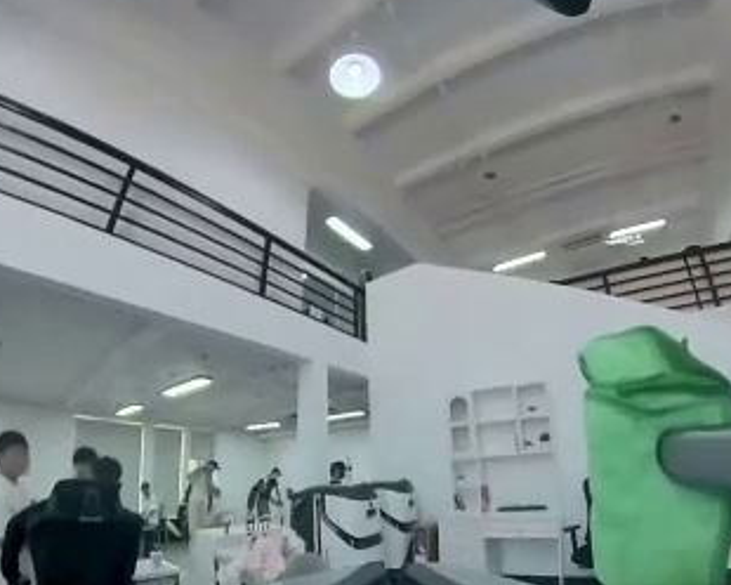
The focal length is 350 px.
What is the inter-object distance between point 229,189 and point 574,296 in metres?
3.506

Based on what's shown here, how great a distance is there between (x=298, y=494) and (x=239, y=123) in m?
3.898

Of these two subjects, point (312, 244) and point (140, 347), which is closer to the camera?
point (140, 347)

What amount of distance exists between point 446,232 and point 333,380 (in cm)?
431.9

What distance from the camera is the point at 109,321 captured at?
2903mm

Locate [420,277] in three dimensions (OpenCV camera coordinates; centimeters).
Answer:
(62.6, -18.4, 409.3)

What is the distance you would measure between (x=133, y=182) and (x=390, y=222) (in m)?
3.957

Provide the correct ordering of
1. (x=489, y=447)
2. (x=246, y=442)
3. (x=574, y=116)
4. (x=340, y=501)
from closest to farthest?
1. (x=340, y=501)
2. (x=489, y=447)
3. (x=574, y=116)
4. (x=246, y=442)

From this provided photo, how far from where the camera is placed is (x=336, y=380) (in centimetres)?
437.7

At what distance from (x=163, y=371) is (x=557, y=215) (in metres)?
7.205

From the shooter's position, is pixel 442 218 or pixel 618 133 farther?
pixel 442 218

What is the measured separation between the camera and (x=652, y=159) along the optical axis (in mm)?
5187

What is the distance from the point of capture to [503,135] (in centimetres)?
520.1

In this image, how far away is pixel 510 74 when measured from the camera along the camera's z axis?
453.2 centimetres

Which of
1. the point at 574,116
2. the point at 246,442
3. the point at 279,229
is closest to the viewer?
the point at 279,229

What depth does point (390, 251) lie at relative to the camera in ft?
21.081

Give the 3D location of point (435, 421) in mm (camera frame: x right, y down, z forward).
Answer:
(683, 1235, 3255)

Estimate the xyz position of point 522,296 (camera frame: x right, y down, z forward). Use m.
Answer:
(1.496, -0.011, 3.286)

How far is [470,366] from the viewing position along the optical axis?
10.751 feet

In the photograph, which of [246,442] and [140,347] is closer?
[140,347]

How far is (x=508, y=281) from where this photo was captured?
3.431 meters

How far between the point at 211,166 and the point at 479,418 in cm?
359.0

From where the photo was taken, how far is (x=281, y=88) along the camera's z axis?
4503mm
